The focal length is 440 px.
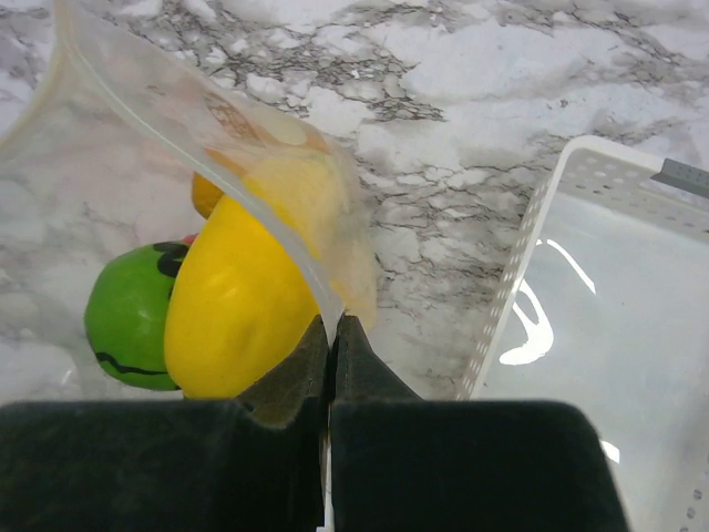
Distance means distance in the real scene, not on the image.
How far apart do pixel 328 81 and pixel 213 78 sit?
10.8cm

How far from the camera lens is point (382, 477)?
0.097 ft

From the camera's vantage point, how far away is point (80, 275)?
0.401 meters

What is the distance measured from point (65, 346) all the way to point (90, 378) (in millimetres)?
38

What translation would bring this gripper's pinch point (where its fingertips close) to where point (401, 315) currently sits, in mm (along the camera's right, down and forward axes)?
(44, 20, 228)

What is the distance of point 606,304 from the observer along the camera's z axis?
14.28 inches

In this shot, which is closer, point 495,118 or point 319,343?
point 319,343

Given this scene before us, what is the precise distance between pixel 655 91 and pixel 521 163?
131 mm

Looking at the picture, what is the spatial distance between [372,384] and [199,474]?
0.187ft

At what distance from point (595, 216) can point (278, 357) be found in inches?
12.37

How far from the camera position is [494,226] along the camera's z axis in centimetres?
37.6

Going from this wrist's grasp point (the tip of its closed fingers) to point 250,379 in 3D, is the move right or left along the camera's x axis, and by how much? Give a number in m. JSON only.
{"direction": "left", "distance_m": 0.036}

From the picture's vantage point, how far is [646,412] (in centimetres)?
35.6

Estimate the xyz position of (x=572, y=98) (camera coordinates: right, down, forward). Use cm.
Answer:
(18.8, -15.0, 37.7)

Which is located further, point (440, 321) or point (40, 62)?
point (40, 62)

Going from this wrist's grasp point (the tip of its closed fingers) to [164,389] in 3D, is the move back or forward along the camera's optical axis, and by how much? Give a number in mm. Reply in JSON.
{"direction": "forward", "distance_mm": 63}

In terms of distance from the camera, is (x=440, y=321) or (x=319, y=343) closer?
(x=319, y=343)

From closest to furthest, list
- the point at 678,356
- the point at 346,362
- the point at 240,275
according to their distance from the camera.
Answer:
the point at 346,362, the point at 240,275, the point at 678,356

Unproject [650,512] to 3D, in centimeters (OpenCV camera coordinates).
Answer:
(24.0, 19.9, 35.1)

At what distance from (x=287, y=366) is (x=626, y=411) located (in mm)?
366

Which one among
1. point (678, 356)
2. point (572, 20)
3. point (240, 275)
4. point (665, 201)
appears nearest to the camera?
point (240, 275)

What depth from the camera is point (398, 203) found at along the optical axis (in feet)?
1.256

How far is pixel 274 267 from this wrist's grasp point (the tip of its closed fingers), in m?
0.039

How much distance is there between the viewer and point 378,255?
0.382m

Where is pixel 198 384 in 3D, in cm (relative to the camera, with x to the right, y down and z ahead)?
(-6.1, 4.4, 16.6)

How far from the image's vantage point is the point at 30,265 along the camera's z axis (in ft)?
1.329

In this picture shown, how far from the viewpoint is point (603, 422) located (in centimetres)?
35.8
